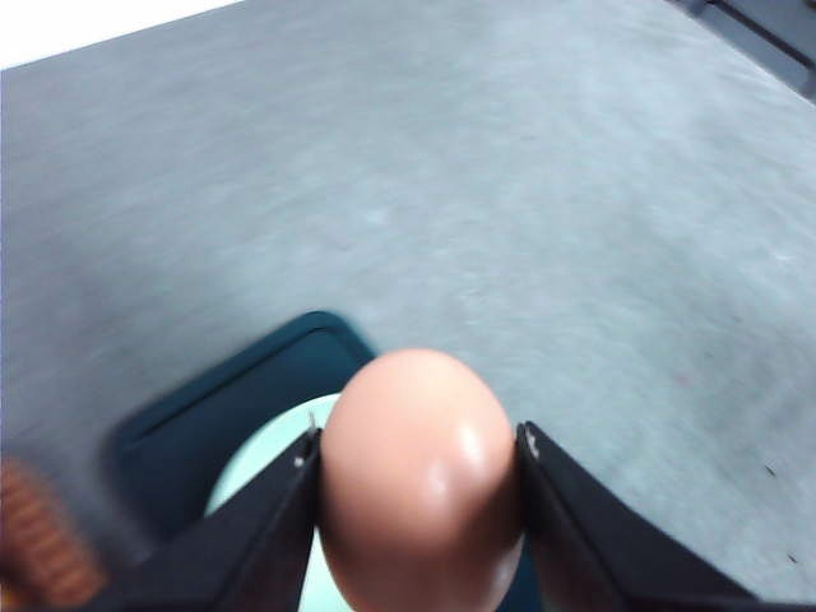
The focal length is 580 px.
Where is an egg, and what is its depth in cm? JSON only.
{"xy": [421, 513], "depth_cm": 9.6}
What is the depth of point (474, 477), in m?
0.10
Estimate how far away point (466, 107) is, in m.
0.56
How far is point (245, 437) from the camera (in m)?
0.34
